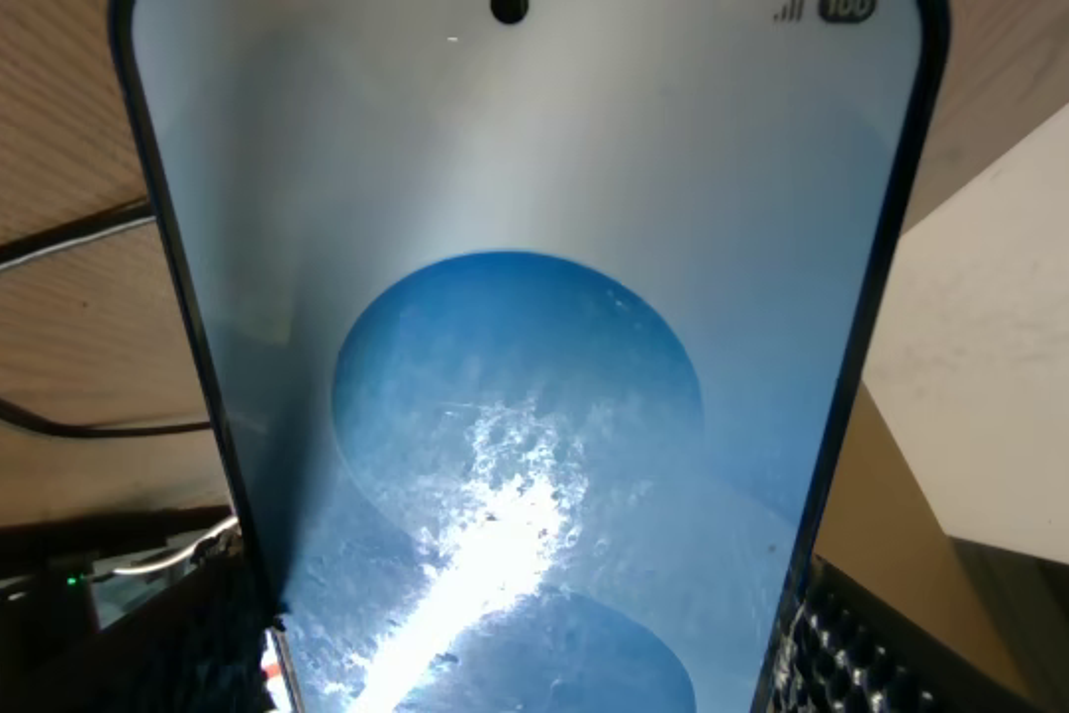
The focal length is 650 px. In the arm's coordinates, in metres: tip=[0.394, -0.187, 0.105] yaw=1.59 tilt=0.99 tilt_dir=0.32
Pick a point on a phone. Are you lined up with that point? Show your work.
Phone: at (529, 210)
Spot straight below the gripper: (524, 585)
Offset right in the picture ≈ 0.018 m
Offset up in the picture ≈ 0.037 m
Picture right, in the arm's axes = (cos(yaw), sin(yaw)) = (cos(1.59), sin(1.59)) = (-0.019, 1.000)
Picture up, in the arm's axes = (-sin(yaw), cos(yaw)) = (-1.000, -0.019)
Move = offset right * picture right + offset up * picture up = 0.018 * (-0.019, 1.000) + 0.037 * (-1.000, -0.019) = (-0.037, 0.017) m
Goal = tip + move = (0.394, -0.187) + (-0.037, 0.017) = (0.357, -0.170) m
Length of the move = sqrt((-0.037)^2 + 0.017^2) = 0.041 m
Lined up (within 0.02 m)? 0.041 >= 0.02, so no
